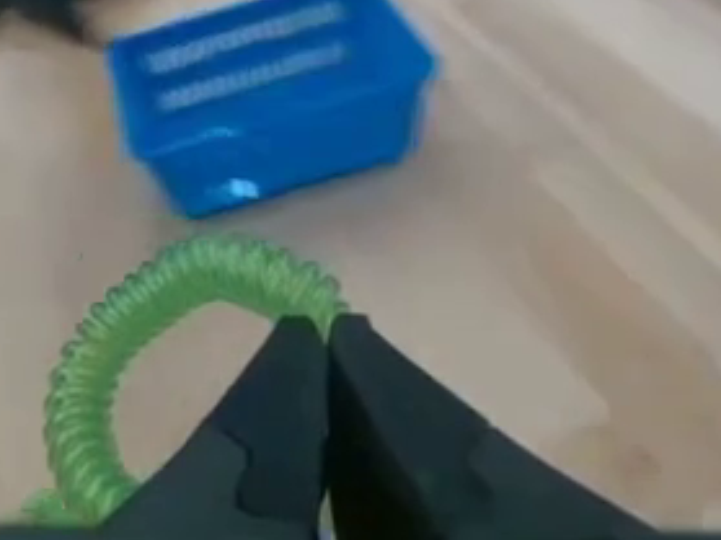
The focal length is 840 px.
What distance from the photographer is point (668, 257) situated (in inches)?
15.60

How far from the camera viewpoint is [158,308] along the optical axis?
0.397 feet

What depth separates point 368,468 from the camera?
8.4 cm

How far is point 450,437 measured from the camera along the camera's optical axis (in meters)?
0.075

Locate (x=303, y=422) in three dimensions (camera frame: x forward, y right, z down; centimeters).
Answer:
(7.6, -0.5, 1.4)

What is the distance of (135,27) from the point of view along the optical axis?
0.606 m

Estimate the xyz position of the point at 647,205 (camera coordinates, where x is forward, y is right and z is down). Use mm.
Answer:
(419, 134, -31)

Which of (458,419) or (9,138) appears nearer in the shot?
(458,419)

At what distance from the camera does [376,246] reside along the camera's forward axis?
1.371 feet

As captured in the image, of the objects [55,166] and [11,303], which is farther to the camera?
[55,166]

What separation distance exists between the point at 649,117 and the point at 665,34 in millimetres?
81

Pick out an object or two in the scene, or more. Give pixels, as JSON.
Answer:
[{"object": "light green ring", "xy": [158, 347]}]

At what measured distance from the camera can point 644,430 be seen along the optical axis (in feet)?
1.107

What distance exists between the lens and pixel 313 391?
8.3 centimetres

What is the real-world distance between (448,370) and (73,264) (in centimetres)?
20.5

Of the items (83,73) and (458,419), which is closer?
(458,419)

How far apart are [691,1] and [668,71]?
0.243ft

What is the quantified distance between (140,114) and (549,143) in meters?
0.222
